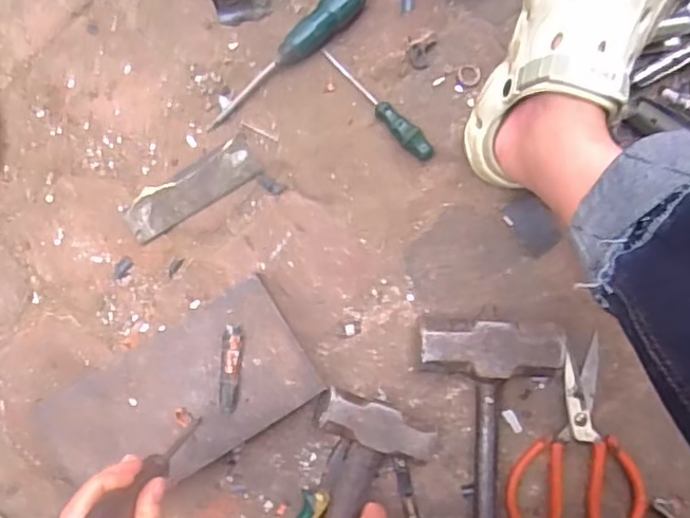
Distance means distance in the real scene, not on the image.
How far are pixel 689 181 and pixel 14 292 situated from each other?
0.557 meters

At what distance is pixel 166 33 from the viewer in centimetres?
60.4

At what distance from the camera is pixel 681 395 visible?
31.8 centimetres

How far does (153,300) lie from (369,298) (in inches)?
7.97

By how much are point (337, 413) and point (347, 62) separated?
318mm

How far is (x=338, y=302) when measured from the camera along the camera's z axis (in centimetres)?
61.4

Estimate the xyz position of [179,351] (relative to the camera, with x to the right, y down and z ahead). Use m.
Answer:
(-0.140, 0.078, 0.551)

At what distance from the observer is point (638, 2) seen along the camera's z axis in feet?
1.520

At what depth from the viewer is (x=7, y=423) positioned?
0.602 metres

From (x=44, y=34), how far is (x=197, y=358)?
1.093 feet

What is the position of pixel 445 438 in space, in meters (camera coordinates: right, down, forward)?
(0.094, 0.167, 0.612)

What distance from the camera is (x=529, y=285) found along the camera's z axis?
612 millimetres

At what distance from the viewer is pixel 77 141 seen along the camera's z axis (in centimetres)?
60.2

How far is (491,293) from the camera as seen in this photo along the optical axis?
0.610m

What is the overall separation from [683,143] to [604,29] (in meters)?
0.125

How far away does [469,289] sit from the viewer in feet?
2.007

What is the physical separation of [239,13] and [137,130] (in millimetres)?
143

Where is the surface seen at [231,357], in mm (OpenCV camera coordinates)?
(-94, 82, 544)
